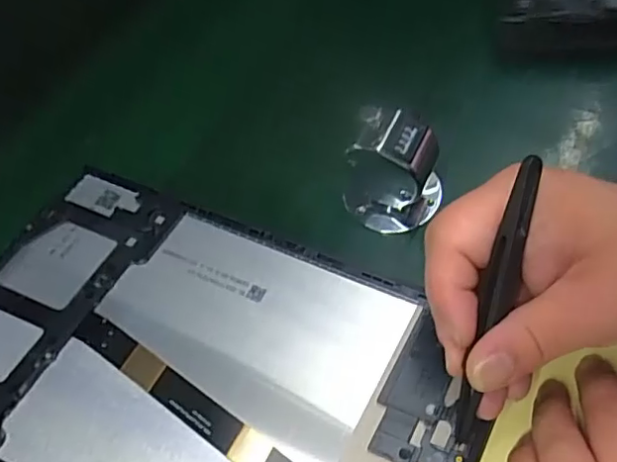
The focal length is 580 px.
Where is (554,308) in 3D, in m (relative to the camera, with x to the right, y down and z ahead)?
(0.088, 0.027, 0.195)

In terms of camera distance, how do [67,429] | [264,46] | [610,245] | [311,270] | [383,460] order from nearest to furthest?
[610,245] → [383,460] → [67,429] → [311,270] → [264,46]

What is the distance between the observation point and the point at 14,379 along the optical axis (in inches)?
10.77

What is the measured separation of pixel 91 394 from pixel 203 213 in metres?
0.099

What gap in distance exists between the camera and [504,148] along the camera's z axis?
42.5 cm

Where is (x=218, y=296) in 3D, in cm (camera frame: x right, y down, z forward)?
(-4.0, 3.1, 28.2)

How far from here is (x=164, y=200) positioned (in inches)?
12.56

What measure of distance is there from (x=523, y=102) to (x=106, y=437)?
327mm

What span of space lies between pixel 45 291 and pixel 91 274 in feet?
0.069

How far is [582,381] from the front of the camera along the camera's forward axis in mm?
230

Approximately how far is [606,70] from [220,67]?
0.968 ft

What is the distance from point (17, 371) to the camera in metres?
0.276

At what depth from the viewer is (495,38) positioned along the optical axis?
378mm

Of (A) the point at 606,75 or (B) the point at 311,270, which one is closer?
(B) the point at 311,270

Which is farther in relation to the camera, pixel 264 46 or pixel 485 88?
pixel 264 46

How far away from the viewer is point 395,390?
0.786ft

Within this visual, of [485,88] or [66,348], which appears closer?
[66,348]

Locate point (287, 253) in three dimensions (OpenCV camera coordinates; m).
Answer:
(-0.008, 0.012, 0.294)

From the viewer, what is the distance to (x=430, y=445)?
22.3 cm

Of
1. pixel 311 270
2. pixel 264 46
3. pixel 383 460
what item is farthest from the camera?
pixel 264 46

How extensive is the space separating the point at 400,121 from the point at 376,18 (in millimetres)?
201

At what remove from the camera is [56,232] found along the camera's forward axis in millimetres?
315

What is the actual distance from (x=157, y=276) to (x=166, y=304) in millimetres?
17
